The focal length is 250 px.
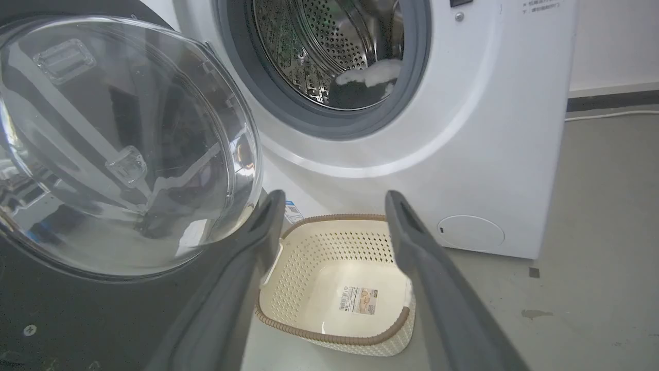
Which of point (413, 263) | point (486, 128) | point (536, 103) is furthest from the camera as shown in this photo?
point (486, 128)

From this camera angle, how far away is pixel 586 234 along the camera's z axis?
472mm

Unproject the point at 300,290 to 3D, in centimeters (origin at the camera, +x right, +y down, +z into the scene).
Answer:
(-6.1, 25.8, 60.0)

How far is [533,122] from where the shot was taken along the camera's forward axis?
29.3 centimetres

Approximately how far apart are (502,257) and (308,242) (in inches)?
16.56

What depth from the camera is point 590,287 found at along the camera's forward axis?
41.0 centimetres

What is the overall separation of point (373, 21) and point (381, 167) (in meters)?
0.438

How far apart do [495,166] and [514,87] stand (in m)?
0.118

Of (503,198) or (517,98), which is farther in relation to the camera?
(503,198)

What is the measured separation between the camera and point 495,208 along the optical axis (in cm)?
40.8

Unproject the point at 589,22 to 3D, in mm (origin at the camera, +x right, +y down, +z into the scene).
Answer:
(640, -388, 565)

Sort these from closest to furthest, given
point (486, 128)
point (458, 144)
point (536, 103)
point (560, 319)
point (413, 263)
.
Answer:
point (413, 263) → point (536, 103) → point (486, 128) → point (458, 144) → point (560, 319)

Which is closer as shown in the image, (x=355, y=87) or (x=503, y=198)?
(x=503, y=198)

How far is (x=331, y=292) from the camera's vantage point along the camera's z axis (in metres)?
0.595

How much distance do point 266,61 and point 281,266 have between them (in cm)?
43.2

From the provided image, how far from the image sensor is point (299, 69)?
1.911 ft

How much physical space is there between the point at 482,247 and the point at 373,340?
29.2cm

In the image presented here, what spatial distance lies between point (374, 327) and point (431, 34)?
1.676 ft

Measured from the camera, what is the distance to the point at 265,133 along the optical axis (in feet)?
1.822

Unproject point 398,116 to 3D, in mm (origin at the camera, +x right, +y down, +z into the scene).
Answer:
(112, -102, 391)

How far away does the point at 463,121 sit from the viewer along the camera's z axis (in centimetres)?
33.2

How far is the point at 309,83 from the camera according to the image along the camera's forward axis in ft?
1.911

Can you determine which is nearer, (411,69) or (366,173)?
(411,69)
